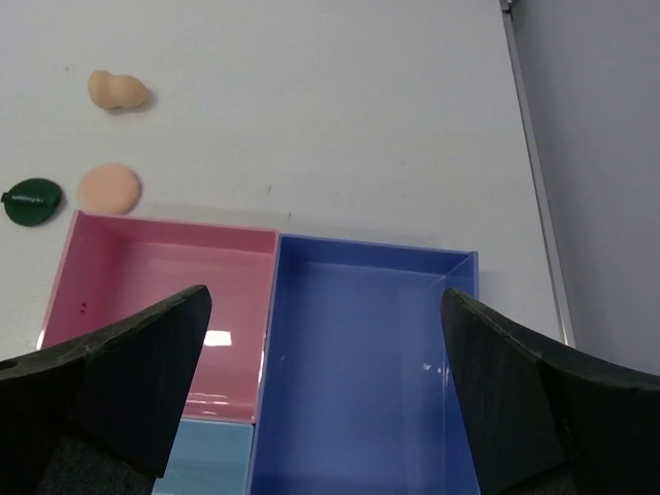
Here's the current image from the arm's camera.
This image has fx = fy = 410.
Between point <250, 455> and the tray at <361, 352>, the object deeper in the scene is the tray at <361, 352>.
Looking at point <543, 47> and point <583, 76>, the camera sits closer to point <583, 76>.
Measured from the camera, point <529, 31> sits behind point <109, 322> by 0.157 m.
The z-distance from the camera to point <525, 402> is 0.081 m.
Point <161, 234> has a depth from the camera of 0.362 m.
